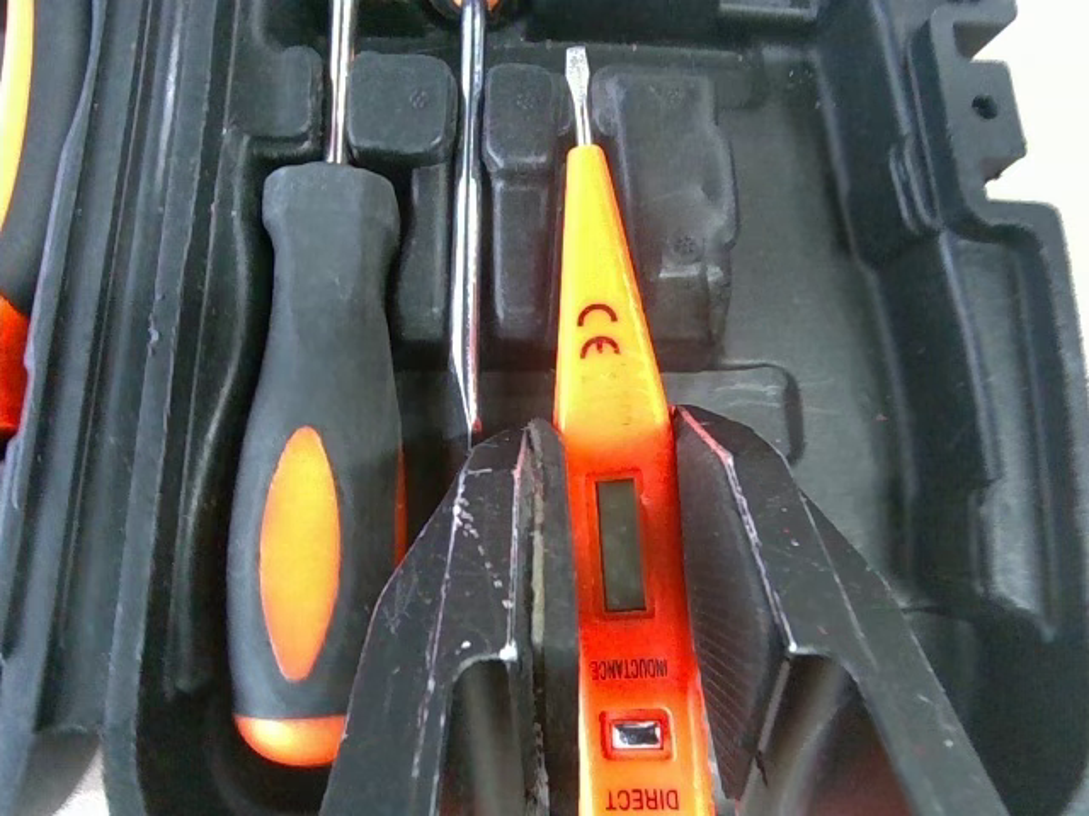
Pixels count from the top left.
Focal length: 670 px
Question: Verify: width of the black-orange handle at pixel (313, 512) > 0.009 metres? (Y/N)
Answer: Y

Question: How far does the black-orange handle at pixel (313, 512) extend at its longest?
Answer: 8.8 centimetres

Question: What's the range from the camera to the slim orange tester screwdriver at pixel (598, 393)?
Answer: 9.6 centimetres

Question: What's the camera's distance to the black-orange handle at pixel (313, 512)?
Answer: 9.2 centimetres

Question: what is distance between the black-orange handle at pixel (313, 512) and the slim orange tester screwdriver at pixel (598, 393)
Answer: 4.3 centimetres

